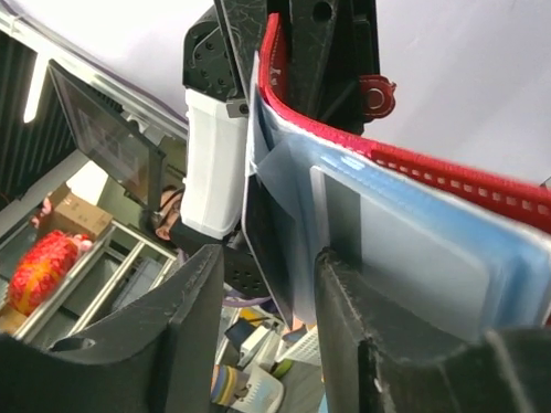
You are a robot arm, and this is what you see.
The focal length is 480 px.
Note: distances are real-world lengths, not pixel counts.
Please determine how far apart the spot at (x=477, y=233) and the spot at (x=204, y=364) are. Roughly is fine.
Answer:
0.07 meters
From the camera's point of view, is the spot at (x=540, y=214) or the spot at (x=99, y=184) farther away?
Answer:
the spot at (x=99, y=184)
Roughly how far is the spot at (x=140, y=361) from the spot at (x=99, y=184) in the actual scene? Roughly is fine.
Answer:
4.56 meters
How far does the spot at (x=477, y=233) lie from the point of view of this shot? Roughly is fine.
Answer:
0.10 meters
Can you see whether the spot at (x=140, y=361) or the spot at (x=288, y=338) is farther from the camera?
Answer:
the spot at (x=288, y=338)
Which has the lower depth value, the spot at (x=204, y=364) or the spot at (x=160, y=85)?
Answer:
the spot at (x=204, y=364)
